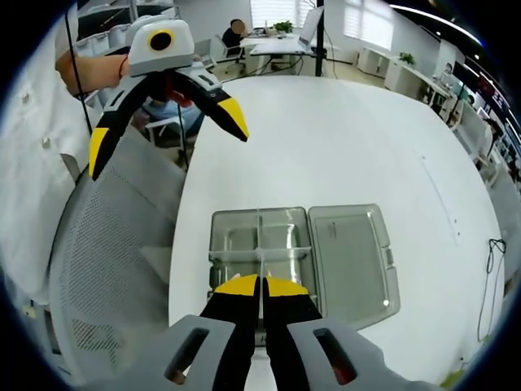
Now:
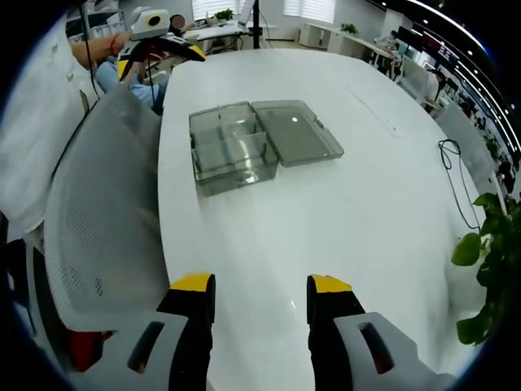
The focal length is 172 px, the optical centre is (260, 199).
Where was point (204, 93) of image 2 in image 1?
[247, 145]
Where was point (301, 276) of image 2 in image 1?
out of view
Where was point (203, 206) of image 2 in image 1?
hidden
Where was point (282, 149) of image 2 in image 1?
[329, 308]
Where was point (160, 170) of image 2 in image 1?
[174, 270]
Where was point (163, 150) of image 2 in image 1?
[180, 237]
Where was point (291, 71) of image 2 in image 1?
[361, 123]
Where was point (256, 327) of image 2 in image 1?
out of view
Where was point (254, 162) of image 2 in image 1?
hidden
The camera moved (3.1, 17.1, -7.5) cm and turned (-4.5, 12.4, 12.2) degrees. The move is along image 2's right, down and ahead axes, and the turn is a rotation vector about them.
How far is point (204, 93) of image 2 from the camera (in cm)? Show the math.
Same point in image 1: (247, 145)
Lens distortion: too large to triangulate
Depth ~ 39.2 cm
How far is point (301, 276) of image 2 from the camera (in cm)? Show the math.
Same point in image 1: out of view, so can't triangulate
Depth ~ 20.0 cm
